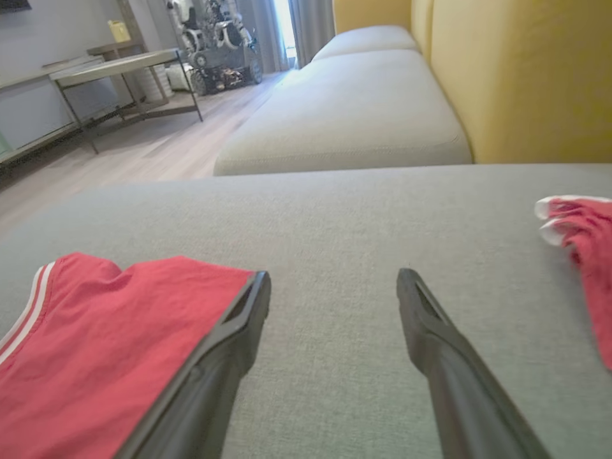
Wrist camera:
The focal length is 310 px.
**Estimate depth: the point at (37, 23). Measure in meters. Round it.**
2.35 meters from the camera.

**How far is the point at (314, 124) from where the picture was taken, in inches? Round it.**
Estimated at 28 inches.

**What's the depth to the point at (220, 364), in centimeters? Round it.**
Approximately 7 centimeters.

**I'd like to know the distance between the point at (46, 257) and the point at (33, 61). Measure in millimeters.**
Close to 2744 millimeters.

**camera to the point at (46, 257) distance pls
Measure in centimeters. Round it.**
40 centimeters or so.

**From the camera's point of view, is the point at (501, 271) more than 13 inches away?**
No.

